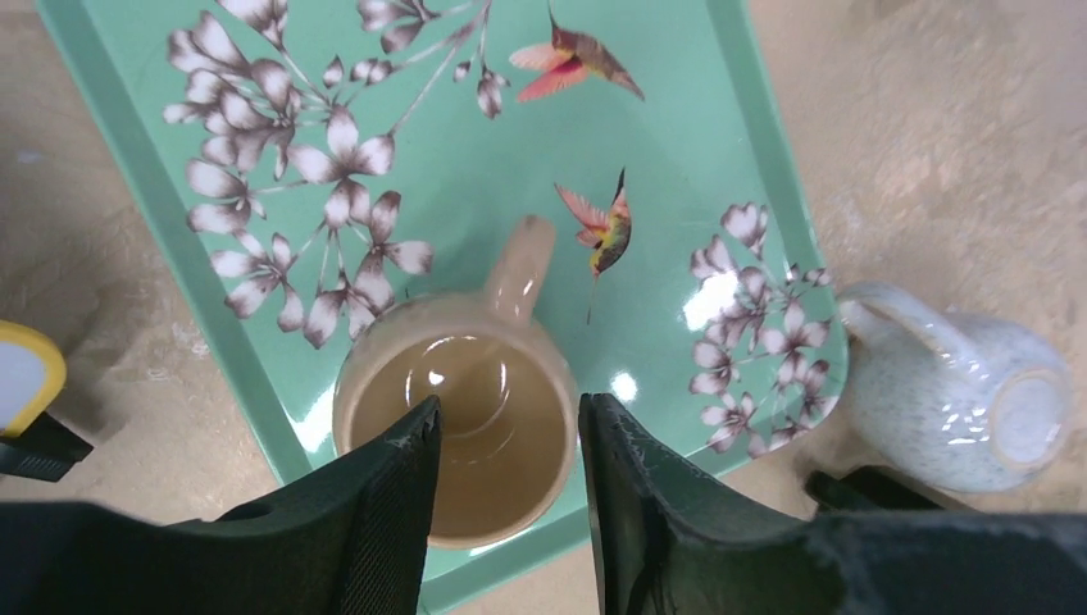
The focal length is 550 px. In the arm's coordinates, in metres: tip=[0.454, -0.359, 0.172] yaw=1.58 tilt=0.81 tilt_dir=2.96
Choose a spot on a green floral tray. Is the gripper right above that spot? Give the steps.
Green floral tray: at (341, 133)
Where the gripper would land: (483, 352)
Gap right in the image: about -0.068 m
Gap up in the image: about 0.107 m
Image right, in the arm's axes = (cos(yaw), sin(yaw)) = (cos(1.58), sin(1.58)) = (-0.009, 1.000)
Image up, in the arm's axes = (-sin(yaw), cos(yaw)) = (-1.000, -0.009)
Move = gap right * image right + gap up * image up = -0.068 * (-0.009, 1.000) + 0.107 * (-1.000, -0.009) = (-0.106, -0.069) m
Target = tip + move = (0.454, -0.359) + (-0.106, -0.069) = (0.348, -0.428) m
Distance to move = sqrt((-0.106)^2 + (-0.069)^2) = 0.126 m
Lined up (within 0.02 m)? 0.126 >= 0.02, so no
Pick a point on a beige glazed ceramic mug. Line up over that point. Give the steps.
Beige glazed ceramic mug: at (421, 340)
Where the gripper would land: (483, 352)
Gap right in the image: about -0.028 m
Gap up in the image: about 0.013 m
Image right, in the arm's axes = (cos(yaw), sin(yaw)) = (cos(1.58), sin(1.58)) = (-0.009, 1.000)
Image up, in the arm's axes = (-sin(yaw), cos(yaw)) = (-1.000, -0.009)
Move = gap right * image right + gap up * image up = -0.028 * (-0.009, 1.000) + 0.013 * (-1.000, -0.009) = (-0.013, -0.028) m
Target = tip + move = (0.454, -0.359) + (-0.013, -0.028) = (0.441, -0.387) m
Distance to move = sqrt((-0.013)^2 + (-0.028)^2) = 0.031 m
Lined up to begin with (within 0.02 m)? 0.031 >= 0.02, so no
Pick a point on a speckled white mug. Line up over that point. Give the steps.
Speckled white mug: at (956, 387)
Where the gripper would land: (483, 352)
Gap right in the image: about 0.223 m
Gap up in the image: about -0.015 m
Image right, in the arm's axes = (cos(yaw), sin(yaw)) = (cos(1.58), sin(1.58)) = (-0.009, 1.000)
Image up, in the arm's axes = (-sin(yaw), cos(yaw)) = (-1.000, -0.009)
Move = gap right * image right + gap up * image up = 0.223 * (-0.009, 1.000) + (-0.015) * (-1.000, -0.009) = (0.013, 0.223) m
Target = tip + move = (0.454, -0.359) + (0.013, 0.223) = (0.467, -0.136) m
Distance to move = sqrt(0.013^2 + 0.223^2) = 0.223 m
Lined up to begin with (within 0.02 m)? 0.223 >= 0.02, so no
